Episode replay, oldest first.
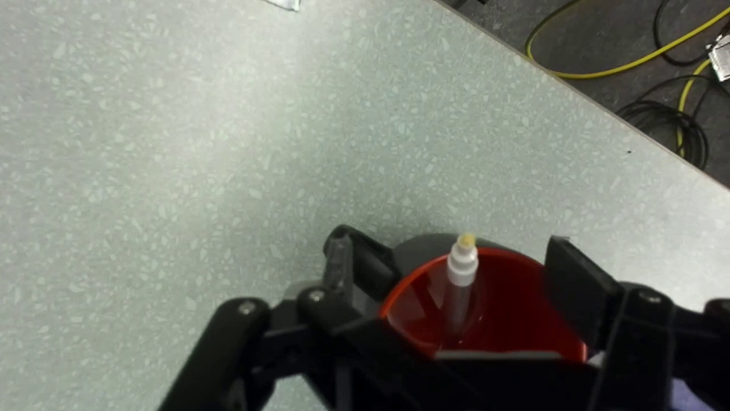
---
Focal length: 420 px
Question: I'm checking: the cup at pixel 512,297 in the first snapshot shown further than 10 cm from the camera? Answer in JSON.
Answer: {"estimate": true}

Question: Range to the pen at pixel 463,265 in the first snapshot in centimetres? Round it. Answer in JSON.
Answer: {"estimate_cm": 15}

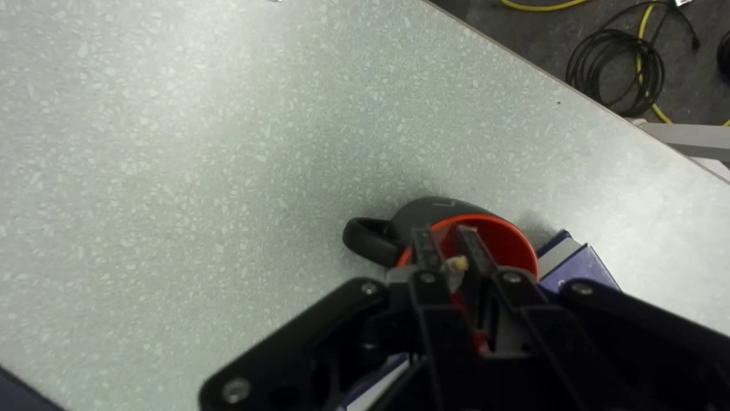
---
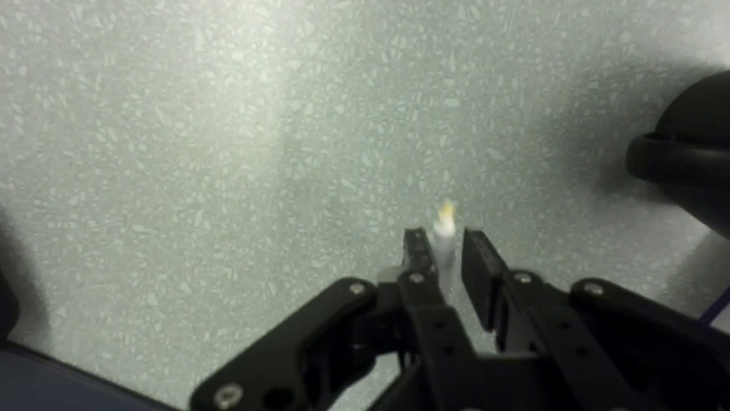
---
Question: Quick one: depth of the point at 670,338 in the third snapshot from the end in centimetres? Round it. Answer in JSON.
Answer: {"estimate_cm": 9}

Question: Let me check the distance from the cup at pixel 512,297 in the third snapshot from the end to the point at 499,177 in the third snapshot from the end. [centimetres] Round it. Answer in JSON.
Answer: {"estimate_cm": 7}

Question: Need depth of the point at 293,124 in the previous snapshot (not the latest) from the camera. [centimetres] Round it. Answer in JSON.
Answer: {"estimate_cm": 29}

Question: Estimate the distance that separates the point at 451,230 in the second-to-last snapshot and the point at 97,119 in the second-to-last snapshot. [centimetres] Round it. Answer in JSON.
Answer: {"estimate_cm": 24}

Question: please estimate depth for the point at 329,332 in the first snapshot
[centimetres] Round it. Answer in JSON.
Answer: {"estimate_cm": 10}

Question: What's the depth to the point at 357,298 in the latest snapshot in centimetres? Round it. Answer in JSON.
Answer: {"estimate_cm": 12}

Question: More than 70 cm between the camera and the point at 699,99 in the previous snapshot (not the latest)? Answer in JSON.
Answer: {"estimate": true}

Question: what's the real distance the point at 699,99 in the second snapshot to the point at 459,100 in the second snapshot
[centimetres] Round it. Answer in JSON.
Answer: {"estimate_cm": 113}

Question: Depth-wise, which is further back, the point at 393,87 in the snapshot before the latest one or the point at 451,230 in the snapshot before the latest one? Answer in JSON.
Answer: {"estimate": "point at 393,87 in the snapshot before the latest one"}

